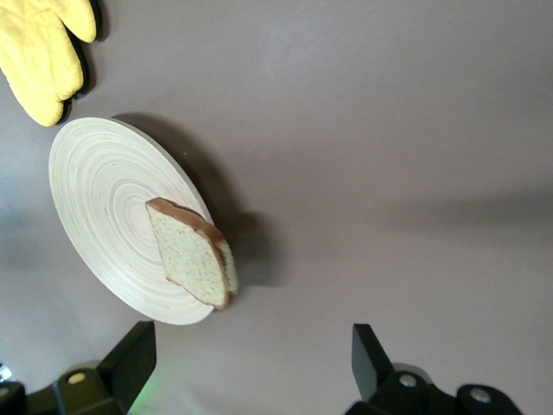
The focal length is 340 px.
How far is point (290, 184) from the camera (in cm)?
33.8
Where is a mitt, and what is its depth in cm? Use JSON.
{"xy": [39, 51], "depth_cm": 40.0}
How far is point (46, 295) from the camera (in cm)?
77.2
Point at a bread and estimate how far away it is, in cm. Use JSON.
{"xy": [194, 255], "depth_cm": 35.9}
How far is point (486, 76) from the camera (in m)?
0.229
